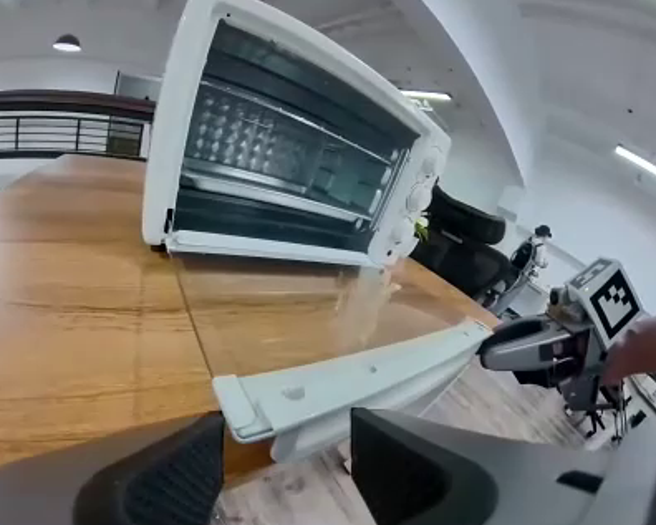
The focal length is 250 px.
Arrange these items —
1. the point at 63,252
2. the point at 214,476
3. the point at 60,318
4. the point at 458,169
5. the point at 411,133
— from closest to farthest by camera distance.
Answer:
the point at 214,476, the point at 60,318, the point at 63,252, the point at 411,133, the point at 458,169

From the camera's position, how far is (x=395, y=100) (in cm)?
30.5

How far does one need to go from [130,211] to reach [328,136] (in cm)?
32.0

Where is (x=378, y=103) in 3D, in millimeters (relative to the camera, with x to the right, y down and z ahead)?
(71, -209, 308)

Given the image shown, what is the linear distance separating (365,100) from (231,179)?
0.202m

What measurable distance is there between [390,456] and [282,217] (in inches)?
12.54

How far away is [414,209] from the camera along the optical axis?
43.0cm

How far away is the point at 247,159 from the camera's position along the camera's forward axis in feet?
0.888

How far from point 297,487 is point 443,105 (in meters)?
5.593

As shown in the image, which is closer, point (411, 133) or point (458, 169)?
point (411, 133)

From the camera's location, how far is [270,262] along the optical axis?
329 mm

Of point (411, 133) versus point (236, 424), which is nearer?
point (236, 424)

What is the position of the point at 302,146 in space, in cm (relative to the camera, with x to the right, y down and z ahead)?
(-2.9, -14.9, 30.7)

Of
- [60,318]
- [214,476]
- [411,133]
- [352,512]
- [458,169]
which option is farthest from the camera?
[458,169]

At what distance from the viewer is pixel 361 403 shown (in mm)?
110

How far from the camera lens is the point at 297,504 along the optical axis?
1.989 ft

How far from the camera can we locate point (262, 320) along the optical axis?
211mm

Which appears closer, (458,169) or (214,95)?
(214,95)

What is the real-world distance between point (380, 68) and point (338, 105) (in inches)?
203.98

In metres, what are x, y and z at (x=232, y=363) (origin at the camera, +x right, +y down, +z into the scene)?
(-0.064, 0.070, 0.155)

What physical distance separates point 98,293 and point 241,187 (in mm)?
192

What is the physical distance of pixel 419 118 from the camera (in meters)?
0.346

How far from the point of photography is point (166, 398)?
110 millimetres
